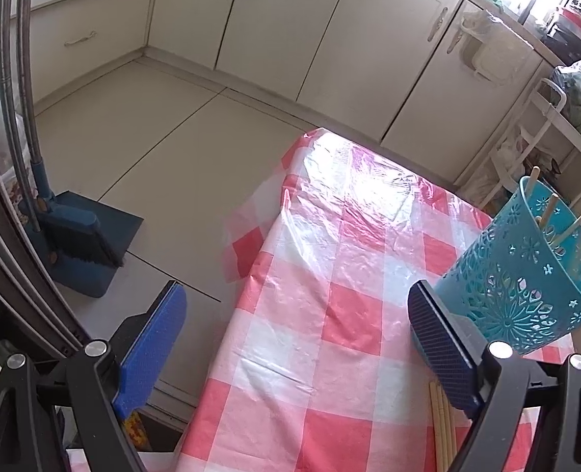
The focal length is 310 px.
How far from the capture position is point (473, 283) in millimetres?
203

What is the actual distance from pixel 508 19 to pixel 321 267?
1076 millimetres

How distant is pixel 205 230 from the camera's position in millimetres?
788

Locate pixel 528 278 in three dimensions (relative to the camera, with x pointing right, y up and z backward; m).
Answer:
(0.148, -0.032, -0.155)

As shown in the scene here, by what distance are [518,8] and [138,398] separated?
183.9cm

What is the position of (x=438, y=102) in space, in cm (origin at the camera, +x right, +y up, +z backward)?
(53.8, 47.1, -96.9)

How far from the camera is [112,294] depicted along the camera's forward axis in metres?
0.600

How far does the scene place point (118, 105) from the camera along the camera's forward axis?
93.6cm

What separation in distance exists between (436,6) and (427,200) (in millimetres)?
811

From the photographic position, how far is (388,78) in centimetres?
97.4

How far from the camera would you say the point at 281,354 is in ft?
0.714

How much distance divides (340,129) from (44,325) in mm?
1161

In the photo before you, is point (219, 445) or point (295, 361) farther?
point (295, 361)

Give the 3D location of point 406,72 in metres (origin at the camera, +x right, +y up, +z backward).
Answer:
(0.407, 0.562, -0.933)

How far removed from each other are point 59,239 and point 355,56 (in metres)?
1.034

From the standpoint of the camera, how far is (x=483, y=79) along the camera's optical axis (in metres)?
0.846

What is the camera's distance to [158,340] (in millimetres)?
89

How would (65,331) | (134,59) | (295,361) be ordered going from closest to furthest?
(295,361)
(65,331)
(134,59)

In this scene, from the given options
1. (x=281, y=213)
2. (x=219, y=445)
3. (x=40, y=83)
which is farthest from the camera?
(x=40, y=83)

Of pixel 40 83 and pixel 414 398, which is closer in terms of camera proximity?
pixel 414 398

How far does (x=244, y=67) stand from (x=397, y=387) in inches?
47.42

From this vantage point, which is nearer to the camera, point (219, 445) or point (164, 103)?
point (219, 445)

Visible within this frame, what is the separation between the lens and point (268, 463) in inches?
6.47
